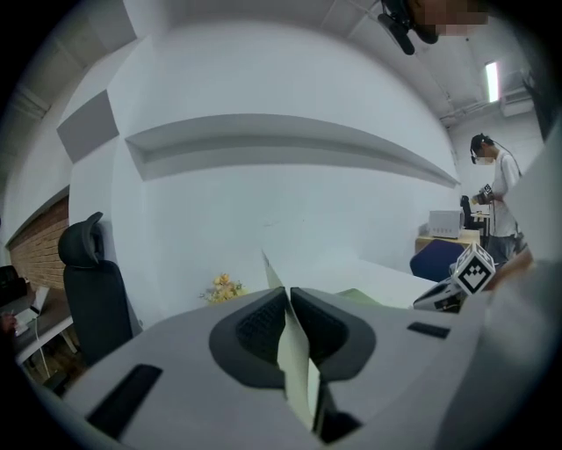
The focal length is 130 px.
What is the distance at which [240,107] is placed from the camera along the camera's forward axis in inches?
15.25

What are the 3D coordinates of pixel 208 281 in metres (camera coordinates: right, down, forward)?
(-0.331, 0.258, 0.522)

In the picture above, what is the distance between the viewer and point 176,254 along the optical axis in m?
0.483

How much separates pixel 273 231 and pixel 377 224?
0.709m

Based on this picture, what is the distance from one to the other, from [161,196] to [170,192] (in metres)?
0.051

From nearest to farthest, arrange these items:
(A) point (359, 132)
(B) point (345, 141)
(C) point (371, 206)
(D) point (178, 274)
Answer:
(D) point (178, 274)
(A) point (359, 132)
(B) point (345, 141)
(C) point (371, 206)

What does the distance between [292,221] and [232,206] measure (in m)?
0.283

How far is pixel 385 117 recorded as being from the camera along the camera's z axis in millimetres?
605

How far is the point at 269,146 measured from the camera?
0.584m

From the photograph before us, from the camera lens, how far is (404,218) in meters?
0.899

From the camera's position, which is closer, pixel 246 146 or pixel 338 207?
pixel 246 146

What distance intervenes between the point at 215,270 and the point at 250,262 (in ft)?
0.529

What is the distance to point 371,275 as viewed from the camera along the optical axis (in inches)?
20.69

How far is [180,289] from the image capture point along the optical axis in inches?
19.09

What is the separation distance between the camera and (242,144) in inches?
21.63

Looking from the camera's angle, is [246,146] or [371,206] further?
[371,206]

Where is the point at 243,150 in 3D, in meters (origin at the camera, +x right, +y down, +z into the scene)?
(-0.179, -0.339, 0.552)

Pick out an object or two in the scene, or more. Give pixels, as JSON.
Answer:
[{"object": "thin green lid", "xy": [297, 360]}]
